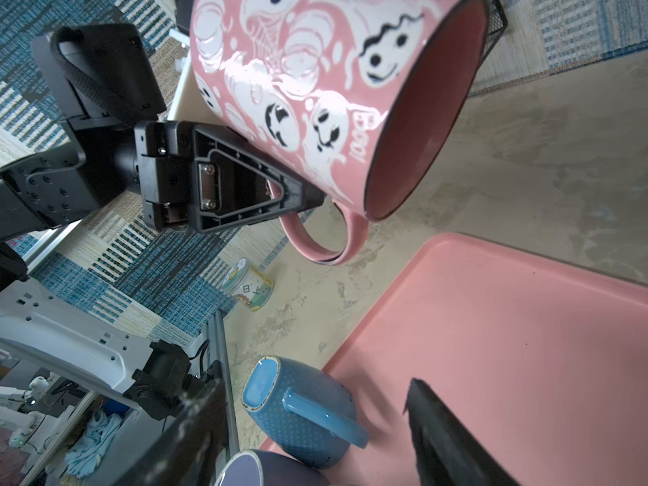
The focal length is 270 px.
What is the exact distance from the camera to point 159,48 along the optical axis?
597 millimetres

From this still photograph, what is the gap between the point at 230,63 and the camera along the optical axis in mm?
114

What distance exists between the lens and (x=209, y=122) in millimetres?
176

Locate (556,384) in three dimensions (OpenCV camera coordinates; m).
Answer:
(0.171, 0.098, 0.208)

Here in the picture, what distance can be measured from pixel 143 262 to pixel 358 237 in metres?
0.724

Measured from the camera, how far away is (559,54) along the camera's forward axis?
1.430 ft

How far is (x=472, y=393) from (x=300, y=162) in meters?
0.240

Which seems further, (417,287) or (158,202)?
(417,287)

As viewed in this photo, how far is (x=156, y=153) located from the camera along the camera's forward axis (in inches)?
6.44

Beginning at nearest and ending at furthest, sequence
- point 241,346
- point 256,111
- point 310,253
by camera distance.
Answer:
point 256,111
point 310,253
point 241,346

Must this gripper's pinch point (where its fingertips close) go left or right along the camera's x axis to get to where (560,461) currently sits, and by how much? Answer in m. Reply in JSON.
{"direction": "right", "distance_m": 0.157}

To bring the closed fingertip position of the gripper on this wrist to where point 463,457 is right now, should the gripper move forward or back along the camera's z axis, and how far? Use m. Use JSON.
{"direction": "back", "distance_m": 0.032}

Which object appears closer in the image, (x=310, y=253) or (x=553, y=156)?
(x=310, y=253)

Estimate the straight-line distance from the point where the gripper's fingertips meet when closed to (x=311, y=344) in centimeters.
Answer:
34.2

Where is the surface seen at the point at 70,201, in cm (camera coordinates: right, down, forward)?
(-21.8, -3.4, 22.7)

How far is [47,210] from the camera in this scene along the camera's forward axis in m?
0.233

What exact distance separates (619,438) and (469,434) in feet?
0.626

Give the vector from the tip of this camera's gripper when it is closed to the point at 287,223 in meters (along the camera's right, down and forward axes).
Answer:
(-0.019, -0.061, 0.073)

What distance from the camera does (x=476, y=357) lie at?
10.03 inches

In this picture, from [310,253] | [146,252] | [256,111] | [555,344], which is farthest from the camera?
[146,252]

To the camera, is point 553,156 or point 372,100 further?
point 553,156

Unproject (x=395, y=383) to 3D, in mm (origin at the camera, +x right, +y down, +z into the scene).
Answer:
(75, 138, 293)

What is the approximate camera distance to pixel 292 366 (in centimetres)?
27.8

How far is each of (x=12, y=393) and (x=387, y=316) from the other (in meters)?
1.372

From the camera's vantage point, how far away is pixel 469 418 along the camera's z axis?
23.0cm

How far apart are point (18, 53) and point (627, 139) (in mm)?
964

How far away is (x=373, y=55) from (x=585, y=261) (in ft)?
0.918
